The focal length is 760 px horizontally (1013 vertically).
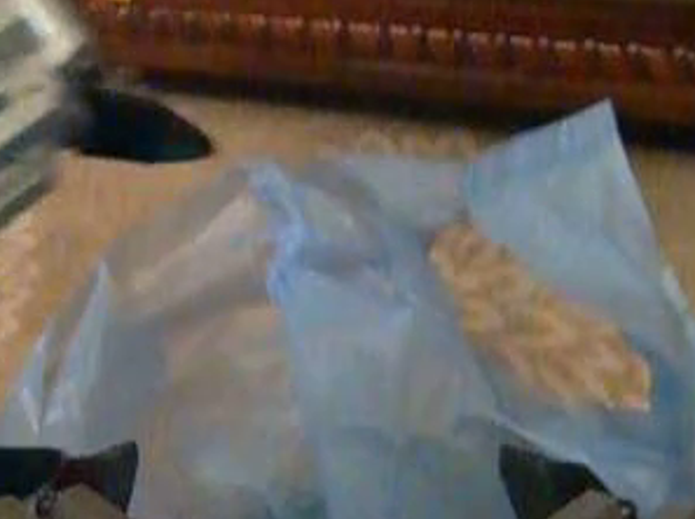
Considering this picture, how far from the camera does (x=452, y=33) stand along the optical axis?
75.8 centimetres

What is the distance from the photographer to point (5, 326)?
2.328 feet

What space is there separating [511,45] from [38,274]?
504 mm

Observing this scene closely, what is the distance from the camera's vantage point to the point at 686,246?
76.2 centimetres

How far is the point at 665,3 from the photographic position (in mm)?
716

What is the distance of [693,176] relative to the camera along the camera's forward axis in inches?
32.48

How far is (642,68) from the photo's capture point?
2.409ft

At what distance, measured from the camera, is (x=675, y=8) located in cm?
71.5

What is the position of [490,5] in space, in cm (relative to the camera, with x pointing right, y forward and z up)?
(13.6, 74.4, 18.4)

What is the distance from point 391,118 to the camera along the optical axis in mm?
898

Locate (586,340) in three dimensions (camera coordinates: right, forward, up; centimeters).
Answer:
(20.5, 68.6, -5.2)

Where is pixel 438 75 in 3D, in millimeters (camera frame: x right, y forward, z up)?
(90, 778, 140)

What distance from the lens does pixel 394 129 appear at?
0.89 metres
